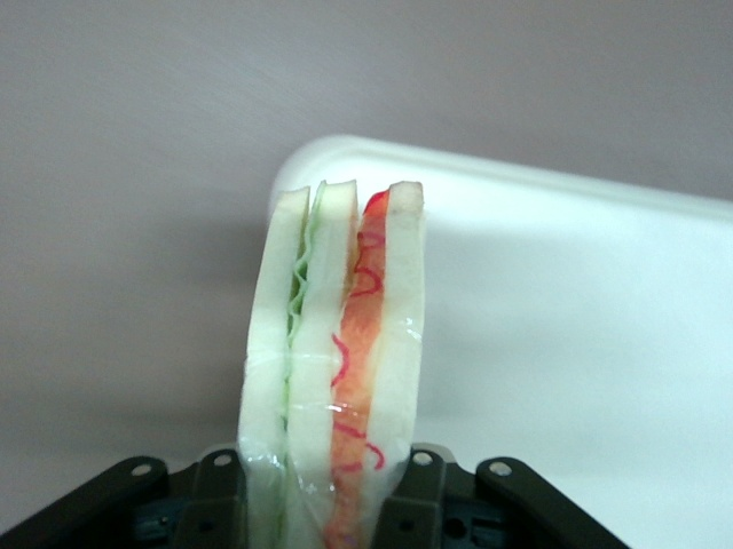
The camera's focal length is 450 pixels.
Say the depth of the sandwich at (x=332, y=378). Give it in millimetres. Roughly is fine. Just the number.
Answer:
126
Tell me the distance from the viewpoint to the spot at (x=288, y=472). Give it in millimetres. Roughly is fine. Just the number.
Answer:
117
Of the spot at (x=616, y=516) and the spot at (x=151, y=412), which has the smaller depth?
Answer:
spot at (x=151, y=412)
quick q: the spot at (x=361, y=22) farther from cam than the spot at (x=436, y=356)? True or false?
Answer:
false
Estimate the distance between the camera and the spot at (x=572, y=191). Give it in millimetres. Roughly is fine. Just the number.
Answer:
222
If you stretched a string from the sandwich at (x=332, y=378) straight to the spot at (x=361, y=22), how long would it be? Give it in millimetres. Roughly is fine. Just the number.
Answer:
161
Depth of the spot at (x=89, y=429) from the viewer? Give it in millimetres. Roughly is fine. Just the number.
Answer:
236
